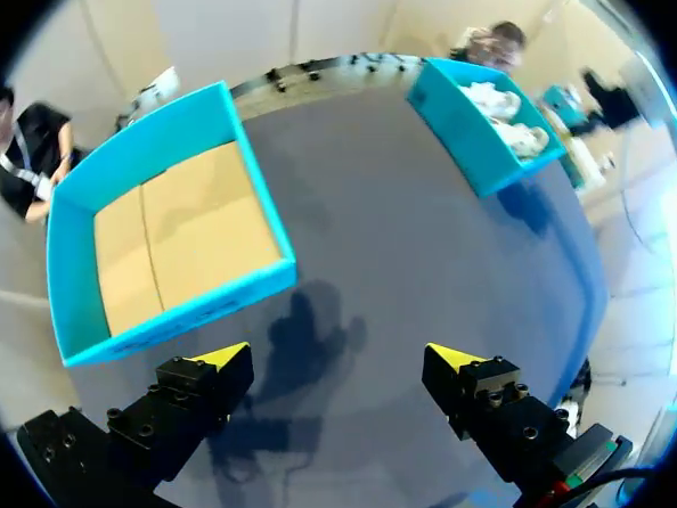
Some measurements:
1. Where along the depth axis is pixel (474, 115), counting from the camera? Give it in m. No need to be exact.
0.35 meters.
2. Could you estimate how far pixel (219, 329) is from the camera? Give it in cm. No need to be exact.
31 centimeters.
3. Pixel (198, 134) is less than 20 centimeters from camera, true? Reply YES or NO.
NO.
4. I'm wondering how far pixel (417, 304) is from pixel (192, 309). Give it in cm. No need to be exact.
32 centimeters.
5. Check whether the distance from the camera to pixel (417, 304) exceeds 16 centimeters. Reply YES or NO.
YES.
